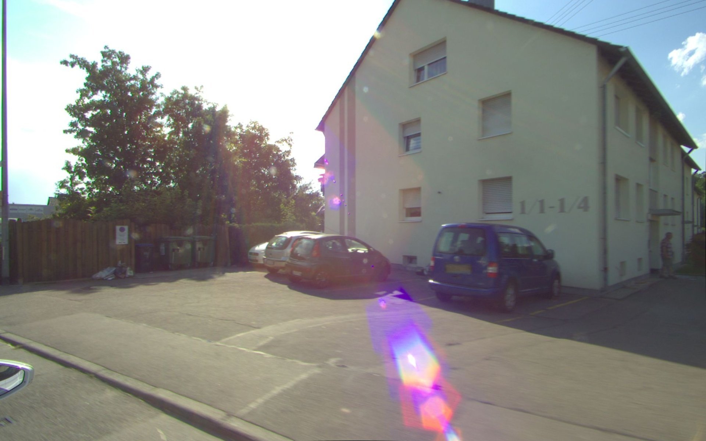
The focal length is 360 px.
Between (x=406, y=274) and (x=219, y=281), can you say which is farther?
(x=406, y=274)

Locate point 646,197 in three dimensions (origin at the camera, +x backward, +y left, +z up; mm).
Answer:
(-13685, -11095, 1072)

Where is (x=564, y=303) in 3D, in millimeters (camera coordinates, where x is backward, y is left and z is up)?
(-9131, -5349, -1861)

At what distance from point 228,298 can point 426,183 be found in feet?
28.5

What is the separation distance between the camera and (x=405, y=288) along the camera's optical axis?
10869 millimetres

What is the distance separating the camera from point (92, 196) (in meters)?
22.6

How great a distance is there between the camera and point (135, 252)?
1250 cm

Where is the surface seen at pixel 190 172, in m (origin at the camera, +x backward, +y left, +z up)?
(-23.73, 10.69, 3.48)

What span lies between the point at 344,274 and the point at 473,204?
5284 millimetres

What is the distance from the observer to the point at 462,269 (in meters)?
7.65

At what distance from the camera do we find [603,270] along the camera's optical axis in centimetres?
999

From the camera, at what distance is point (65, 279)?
36.1 ft

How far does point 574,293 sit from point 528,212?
257 cm

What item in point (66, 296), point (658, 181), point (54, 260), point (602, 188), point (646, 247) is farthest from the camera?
point (658, 181)

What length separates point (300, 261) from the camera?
1054 centimetres

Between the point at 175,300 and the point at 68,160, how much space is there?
21253 millimetres

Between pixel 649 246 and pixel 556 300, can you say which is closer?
pixel 556 300

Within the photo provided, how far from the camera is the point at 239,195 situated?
25.5 meters

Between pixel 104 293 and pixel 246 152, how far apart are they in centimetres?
2247

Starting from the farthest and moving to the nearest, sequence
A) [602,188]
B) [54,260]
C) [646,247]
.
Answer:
[646,247] → [54,260] → [602,188]

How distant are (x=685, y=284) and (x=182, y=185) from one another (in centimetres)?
2494

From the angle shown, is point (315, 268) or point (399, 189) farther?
point (399, 189)

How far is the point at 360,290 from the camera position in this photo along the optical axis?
10.3 m
